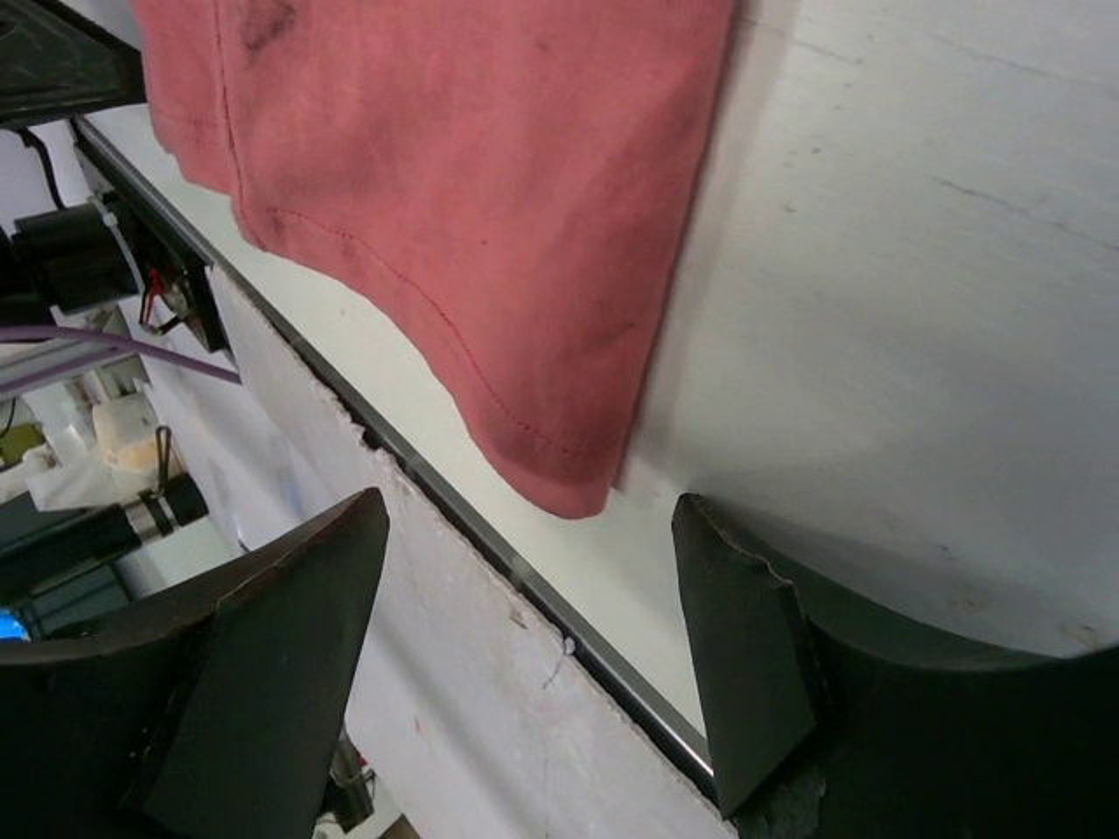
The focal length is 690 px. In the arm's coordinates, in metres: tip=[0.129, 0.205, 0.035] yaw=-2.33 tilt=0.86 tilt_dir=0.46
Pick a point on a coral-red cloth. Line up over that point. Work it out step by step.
Coral-red cloth: at (483, 161)
Where the gripper would land: (577, 478)
Offset right in the image: about -0.032 m
Offset up in the image: about 0.064 m
Image right, in the arm's axes = (cos(yaw), sin(yaw)) = (cos(-2.33), sin(-2.33)) = (-0.688, -0.725)
Image up, in the arm's axes = (-sin(yaw), cos(yaw)) = (0.725, -0.688)
Move = offset right * image right + offset up * image up = -0.032 * (-0.688, -0.725) + 0.064 * (0.725, -0.688) = (0.068, -0.021) m
Target = tip + move = (0.129, 0.205) + (0.068, -0.021) = (0.197, 0.184) m
Length of the move = sqrt(0.068^2 + (-0.021)^2) = 0.071 m
Lined up before the move (within 0.02 m)? 0.071 >= 0.02, so no
